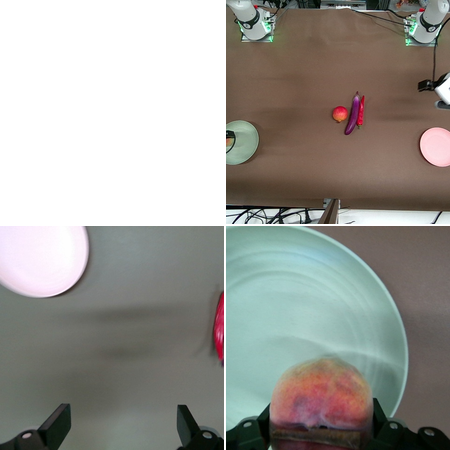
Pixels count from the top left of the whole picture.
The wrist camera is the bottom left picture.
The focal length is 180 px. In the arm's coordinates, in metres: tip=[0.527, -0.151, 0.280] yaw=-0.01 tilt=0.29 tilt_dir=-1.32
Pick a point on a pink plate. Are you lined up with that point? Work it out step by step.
Pink plate: pixel (32, 258)
Going straight down, the gripper lands at: (121, 324)
Offset right in the picture ≈ -0.171 m
Offset up in the picture ≈ 0.143 m
Picture right, in the arm's axes = (cos(yaw), sin(yaw)) = (cos(-0.01), sin(-0.01)) = (1.000, -0.010)
Picture up, in the arm's axes = (-sin(yaw), cos(yaw)) = (0.010, 1.000)
Move = offset right × picture right + offset up × picture up = -0.171 × (1.000, -0.010) + 0.143 × (0.010, 1.000) = (-0.170, 0.145) m
Goal = tip + move = (0.527, -0.151) + (-0.170, 0.145) = (0.357, -0.006) m
Distance to move = √((-0.170)² + 0.145²) = 0.223 m
Lined up (within 0.02 m)? 0.223 ≥ 0.02, so no
